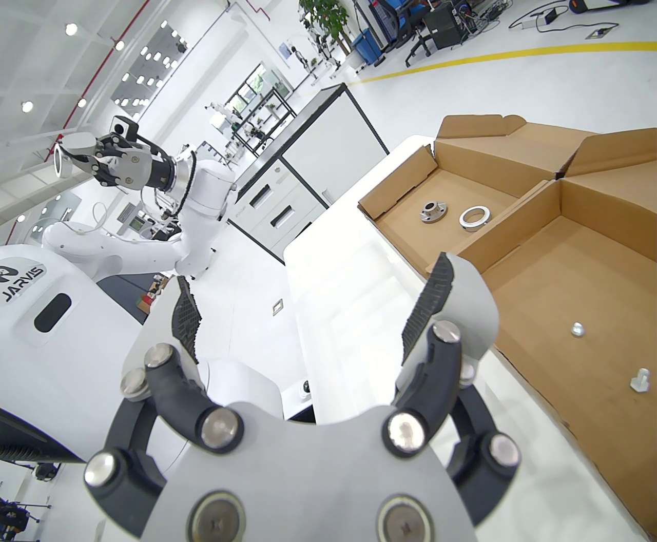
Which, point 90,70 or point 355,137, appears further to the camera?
point 90,70

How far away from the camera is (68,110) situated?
439.7 cm

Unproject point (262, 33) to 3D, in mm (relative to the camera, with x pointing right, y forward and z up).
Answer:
(-1000, 4602, 4473)

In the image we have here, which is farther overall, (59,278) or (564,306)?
(59,278)

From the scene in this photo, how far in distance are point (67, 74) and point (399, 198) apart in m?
6.08

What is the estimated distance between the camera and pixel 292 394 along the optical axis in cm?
92.5

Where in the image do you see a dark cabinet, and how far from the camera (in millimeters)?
[329, 138], 1001 millimeters

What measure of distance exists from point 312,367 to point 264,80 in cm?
611.6

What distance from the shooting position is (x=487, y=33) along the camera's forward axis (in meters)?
2.29

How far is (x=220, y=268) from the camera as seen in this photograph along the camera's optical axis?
392.8 cm

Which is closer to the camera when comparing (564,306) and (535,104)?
(564,306)

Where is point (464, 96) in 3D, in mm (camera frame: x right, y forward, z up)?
(1254, 1946, 1388)

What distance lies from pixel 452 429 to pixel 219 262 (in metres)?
4.27

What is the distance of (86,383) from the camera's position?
12.72 inches

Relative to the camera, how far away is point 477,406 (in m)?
0.07

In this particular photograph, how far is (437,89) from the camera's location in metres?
2.35

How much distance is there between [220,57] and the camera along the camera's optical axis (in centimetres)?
473.9

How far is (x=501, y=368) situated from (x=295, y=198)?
0.96 meters
